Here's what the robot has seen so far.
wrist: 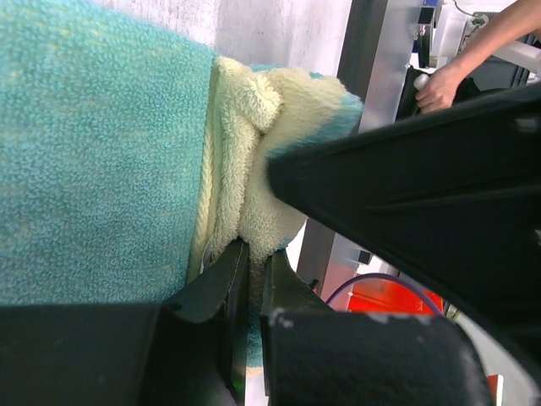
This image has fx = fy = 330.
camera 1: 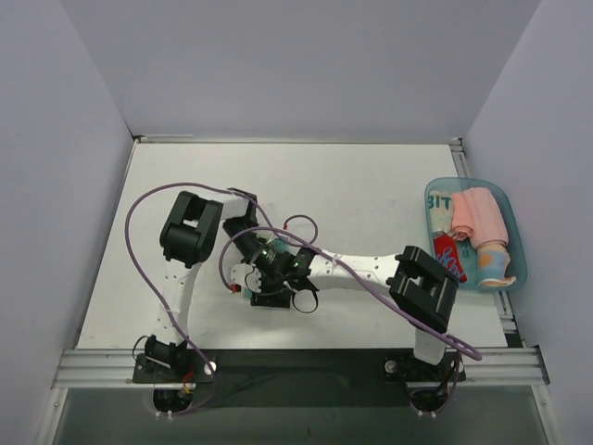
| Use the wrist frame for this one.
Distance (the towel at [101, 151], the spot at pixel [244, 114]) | 1.9 inches |
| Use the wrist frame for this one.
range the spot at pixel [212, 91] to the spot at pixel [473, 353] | 4.2 inches |
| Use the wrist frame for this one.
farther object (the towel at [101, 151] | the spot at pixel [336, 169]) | the spot at pixel [336, 169] |
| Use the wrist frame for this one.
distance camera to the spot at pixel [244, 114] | 4.4 inches |
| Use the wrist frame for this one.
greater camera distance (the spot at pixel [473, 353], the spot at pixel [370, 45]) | the spot at pixel [370, 45] |
